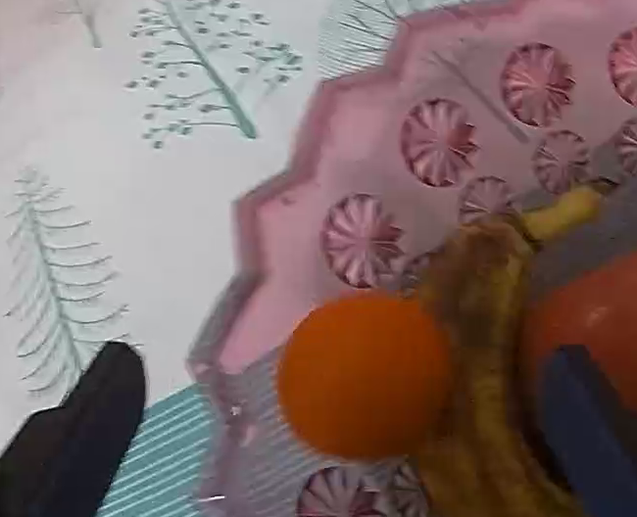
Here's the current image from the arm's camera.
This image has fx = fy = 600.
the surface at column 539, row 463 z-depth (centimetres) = 15
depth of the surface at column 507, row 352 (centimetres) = 16
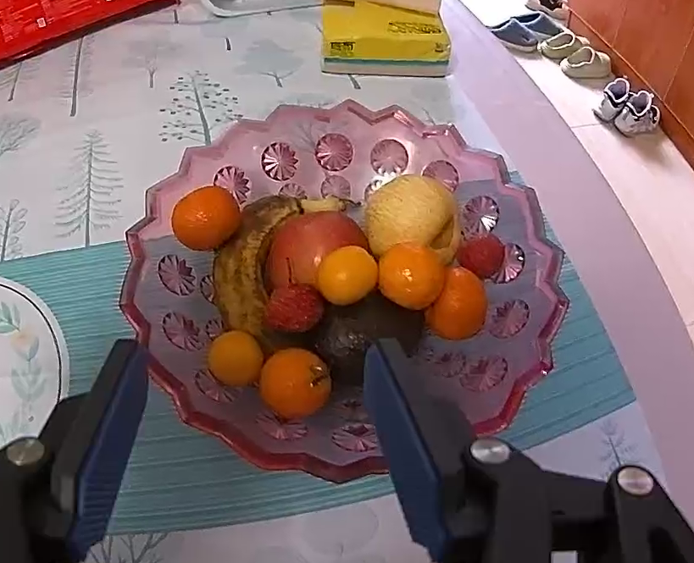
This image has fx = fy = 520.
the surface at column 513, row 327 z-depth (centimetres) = 31
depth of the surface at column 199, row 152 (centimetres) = 35
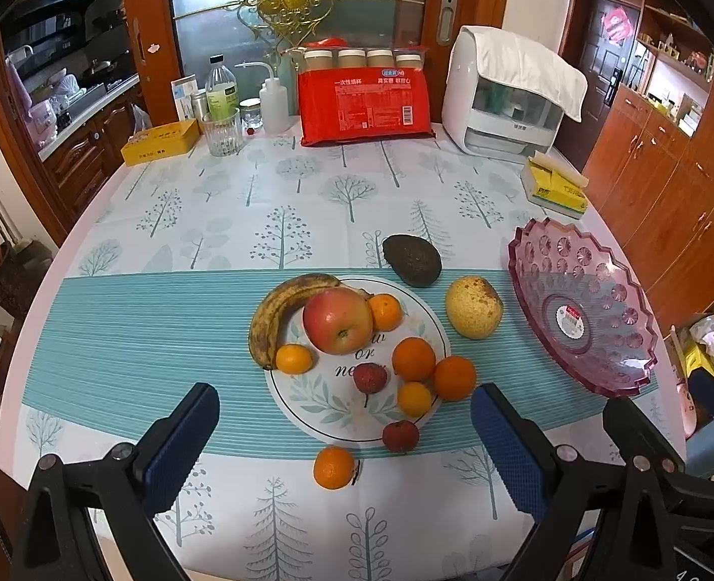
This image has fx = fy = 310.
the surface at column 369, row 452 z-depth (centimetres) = 27
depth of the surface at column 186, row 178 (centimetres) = 51
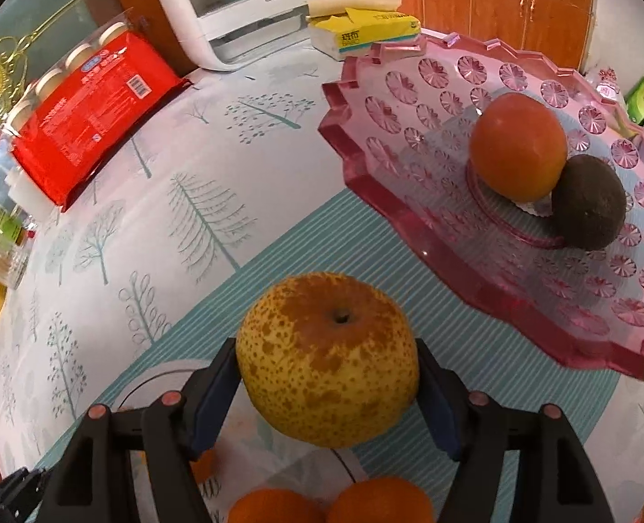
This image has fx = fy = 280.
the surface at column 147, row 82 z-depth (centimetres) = 30
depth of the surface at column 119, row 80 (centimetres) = 27
